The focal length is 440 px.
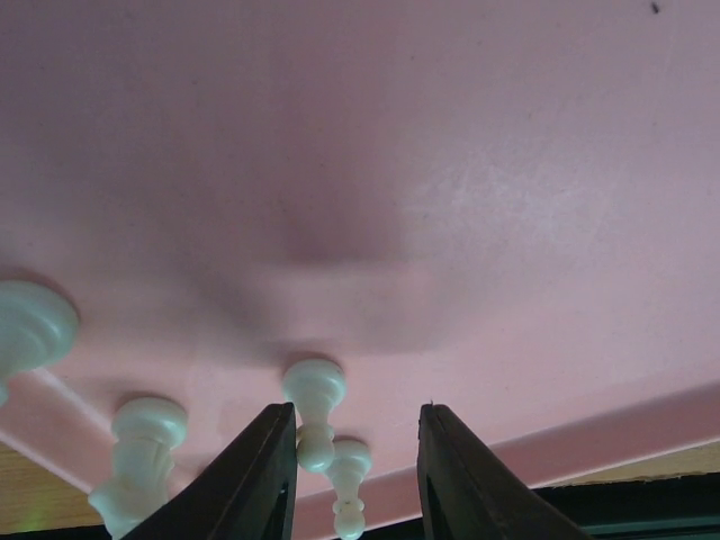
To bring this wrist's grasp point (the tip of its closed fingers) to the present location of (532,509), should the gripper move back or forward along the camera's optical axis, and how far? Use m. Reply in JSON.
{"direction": "back", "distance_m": 0.040}

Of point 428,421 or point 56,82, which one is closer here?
point 56,82

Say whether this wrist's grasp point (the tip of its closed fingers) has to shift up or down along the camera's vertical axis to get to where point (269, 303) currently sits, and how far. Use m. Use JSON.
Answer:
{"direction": "up", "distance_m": 0.028}

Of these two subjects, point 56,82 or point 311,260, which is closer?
point 56,82

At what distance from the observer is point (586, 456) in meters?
0.130

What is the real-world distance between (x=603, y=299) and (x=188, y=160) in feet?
0.310

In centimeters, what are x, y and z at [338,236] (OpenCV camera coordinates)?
(-0.3, -0.7, 8.6)

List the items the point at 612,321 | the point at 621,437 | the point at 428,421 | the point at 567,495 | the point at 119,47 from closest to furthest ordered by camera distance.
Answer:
the point at 119,47, the point at 428,421, the point at 612,321, the point at 621,437, the point at 567,495

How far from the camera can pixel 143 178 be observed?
0.075 meters

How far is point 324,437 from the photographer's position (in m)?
0.097

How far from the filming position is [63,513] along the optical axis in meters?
0.143

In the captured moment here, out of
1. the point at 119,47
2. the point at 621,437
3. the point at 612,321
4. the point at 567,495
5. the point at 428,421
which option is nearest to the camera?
the point at 119,47

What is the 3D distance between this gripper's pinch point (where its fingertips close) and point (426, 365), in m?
0.026

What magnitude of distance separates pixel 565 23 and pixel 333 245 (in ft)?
0.174

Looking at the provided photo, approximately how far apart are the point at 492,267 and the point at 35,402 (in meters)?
0.108

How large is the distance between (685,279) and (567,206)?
0.040 metres

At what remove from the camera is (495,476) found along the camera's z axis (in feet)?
0.205

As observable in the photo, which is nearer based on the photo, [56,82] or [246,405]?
[56,82]

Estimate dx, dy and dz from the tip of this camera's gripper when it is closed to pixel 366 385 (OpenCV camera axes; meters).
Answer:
(0.002, -0.005, 0.018)

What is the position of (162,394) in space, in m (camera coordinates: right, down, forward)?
(-0.048, 0.030, 0.109)

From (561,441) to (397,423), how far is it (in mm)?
52

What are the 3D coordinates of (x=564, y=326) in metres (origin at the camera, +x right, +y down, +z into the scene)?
(0.051, 0.013, 0.107)

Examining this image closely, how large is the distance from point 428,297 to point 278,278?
0.033 m

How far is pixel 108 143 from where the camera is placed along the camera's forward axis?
2.80 inches

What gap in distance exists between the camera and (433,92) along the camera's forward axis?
0.233ft

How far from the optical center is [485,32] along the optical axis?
0.066 m

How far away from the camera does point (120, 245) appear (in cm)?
8.3
